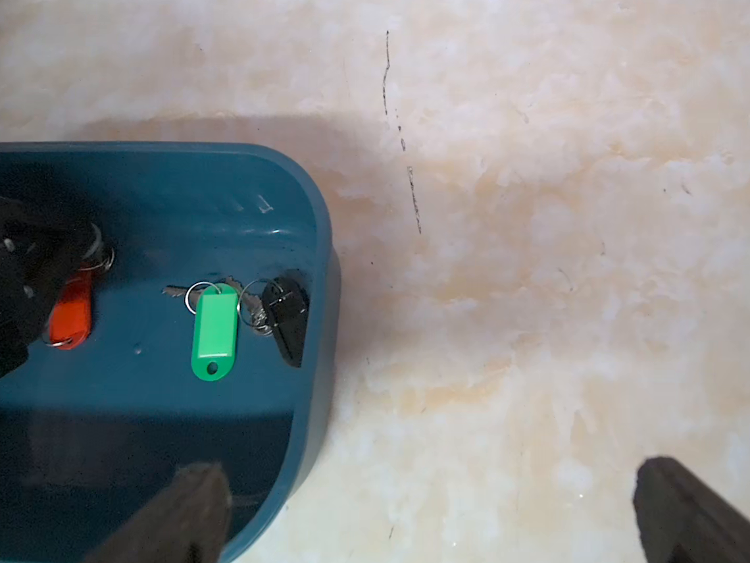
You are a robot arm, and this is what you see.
In the photo, the green-tagged key is found to the left of the gripper.
In the pointing direction, the distance still to close between the jaws and the green-tagged key is 14 centimetres.
